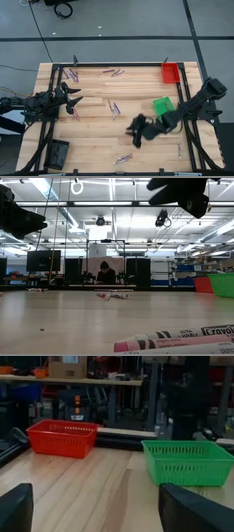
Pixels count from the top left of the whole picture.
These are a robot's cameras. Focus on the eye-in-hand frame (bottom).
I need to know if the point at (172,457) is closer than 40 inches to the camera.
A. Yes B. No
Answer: A. Yes
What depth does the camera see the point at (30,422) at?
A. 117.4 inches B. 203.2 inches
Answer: A. 117.4 inches
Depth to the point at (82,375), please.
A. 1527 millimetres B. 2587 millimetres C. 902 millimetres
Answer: B. 2587 millimetres
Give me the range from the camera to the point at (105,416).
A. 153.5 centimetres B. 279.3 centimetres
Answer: B. 279.3 centimetres
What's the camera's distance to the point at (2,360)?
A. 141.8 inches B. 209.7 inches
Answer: A. 141.8 inches
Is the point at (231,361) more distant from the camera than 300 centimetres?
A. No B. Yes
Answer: A. No
